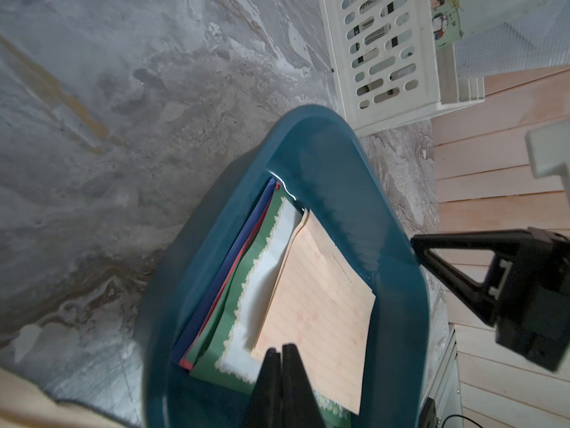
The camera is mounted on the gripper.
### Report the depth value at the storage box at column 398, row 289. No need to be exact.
0.23 meters

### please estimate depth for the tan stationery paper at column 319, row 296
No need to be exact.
0.19 meters

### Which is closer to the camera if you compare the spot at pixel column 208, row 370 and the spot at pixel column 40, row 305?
the spot at pixel column 40, row 305

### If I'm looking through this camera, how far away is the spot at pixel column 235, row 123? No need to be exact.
0.16 meters

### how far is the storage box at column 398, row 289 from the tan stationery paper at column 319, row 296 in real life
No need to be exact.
0.09 meters

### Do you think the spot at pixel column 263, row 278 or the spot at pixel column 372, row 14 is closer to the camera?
the spot at pixel column 263, row 278

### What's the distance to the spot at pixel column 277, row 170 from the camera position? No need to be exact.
0.17 meters

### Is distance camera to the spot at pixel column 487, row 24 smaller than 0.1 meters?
no

